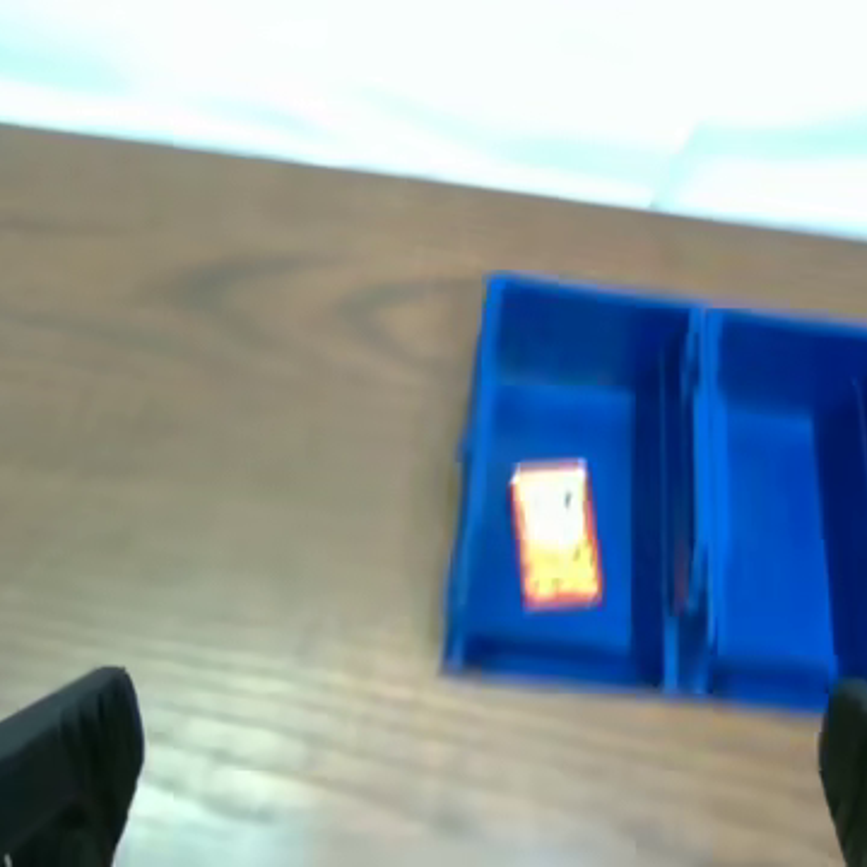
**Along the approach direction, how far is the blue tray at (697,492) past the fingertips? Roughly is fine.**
20 cm.

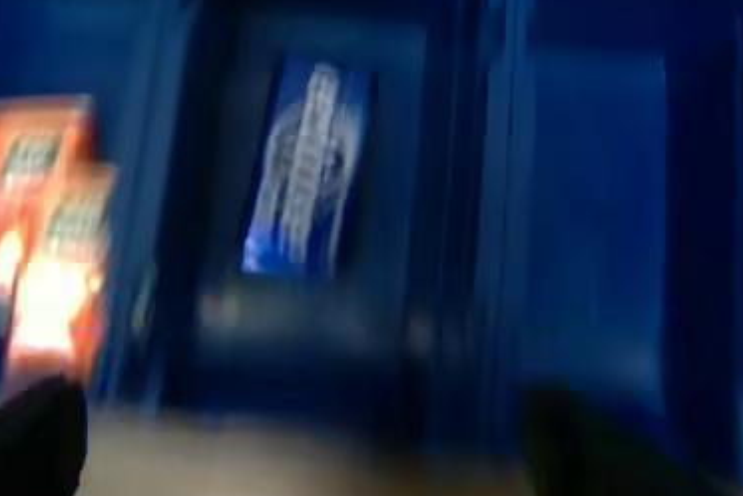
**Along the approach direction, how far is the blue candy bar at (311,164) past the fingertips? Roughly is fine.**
14 cm.

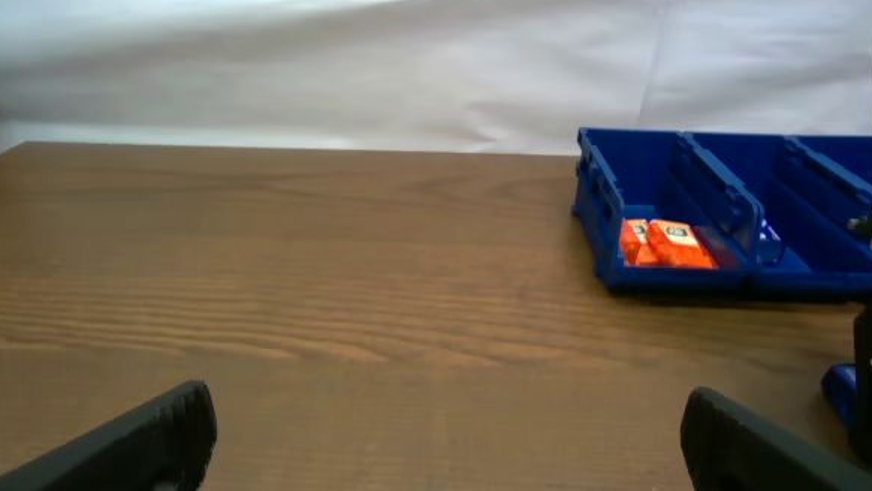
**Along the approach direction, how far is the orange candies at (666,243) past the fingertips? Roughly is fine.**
28 cm.

